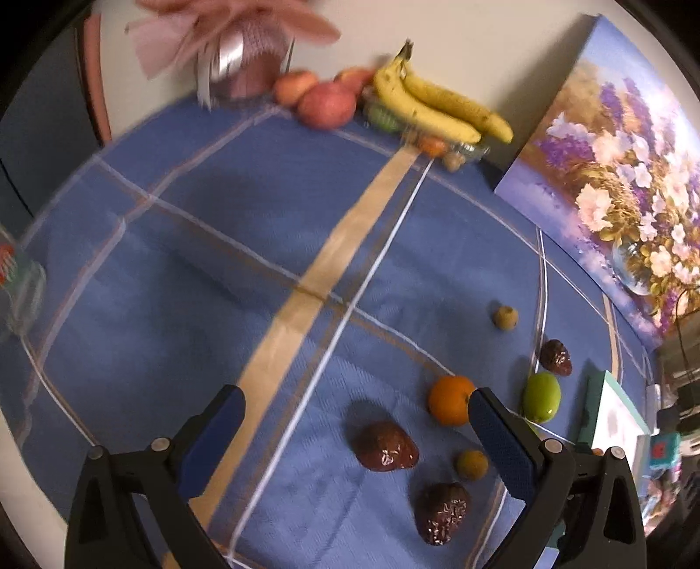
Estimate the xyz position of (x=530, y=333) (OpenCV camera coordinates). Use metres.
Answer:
(0.189, 0.028, 0.242)

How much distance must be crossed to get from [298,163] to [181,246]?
5.97 inches

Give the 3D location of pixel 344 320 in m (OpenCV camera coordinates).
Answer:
(-0.007, 0.009, 0.199)

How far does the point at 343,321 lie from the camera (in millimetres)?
198

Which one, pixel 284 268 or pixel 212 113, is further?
pixel 212 113

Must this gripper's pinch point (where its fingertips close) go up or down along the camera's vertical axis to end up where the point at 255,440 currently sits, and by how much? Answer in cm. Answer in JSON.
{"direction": "down", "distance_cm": 5.1}

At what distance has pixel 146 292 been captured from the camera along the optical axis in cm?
16.6

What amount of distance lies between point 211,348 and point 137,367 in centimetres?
6.5

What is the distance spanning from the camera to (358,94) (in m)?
0.282

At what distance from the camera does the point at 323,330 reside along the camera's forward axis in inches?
7.55

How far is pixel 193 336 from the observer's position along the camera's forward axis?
0.165 metres

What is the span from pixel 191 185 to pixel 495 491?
1.336ft

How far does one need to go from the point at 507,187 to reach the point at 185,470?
43.9cm

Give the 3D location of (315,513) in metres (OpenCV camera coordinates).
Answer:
(-0.026, 0.137, 0.140)

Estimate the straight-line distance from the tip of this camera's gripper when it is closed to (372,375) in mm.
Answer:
60

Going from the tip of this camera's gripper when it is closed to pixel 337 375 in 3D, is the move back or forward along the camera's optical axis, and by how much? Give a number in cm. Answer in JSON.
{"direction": "forward", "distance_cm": 5.1}

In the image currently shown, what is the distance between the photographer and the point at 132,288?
0.163 metres

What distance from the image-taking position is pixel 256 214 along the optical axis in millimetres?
218

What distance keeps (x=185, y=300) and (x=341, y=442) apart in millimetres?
152

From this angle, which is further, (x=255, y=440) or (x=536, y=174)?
(x=536, y=174)

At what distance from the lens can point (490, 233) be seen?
286mm

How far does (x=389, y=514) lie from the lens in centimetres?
14.9

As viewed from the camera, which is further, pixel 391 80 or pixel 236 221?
pixel 391 80

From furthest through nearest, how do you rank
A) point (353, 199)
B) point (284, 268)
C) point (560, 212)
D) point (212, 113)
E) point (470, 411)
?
point (560, 212) > point (212, 113) > point (353, 199) > point (284, 268) > point (470, 411)

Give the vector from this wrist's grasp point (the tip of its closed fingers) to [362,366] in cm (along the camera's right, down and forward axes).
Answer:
(0.6, 0.7, 5.8)

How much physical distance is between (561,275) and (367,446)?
35.7cm

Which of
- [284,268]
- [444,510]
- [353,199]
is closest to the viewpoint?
[444,510]
